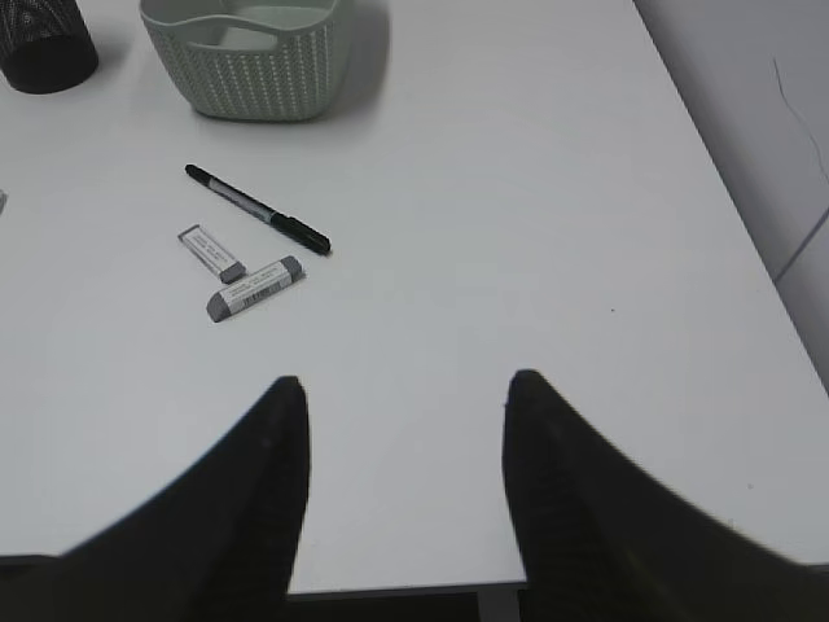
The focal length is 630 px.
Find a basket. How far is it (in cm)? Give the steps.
Position in the image: (248, 58)
Edges: (162, 61), (347, 61)
Size in pixels = 347 − 162 = 185 px
Physical size ≈ 13.9 cm
Depth = focal length × physical size / size in pixels = 630 × 13.9 / 185 = 47.3 cm
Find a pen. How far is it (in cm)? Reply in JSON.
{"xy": [257, 209], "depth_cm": 45.5}
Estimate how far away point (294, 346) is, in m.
0.395
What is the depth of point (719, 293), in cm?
42.2
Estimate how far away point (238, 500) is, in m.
0.078
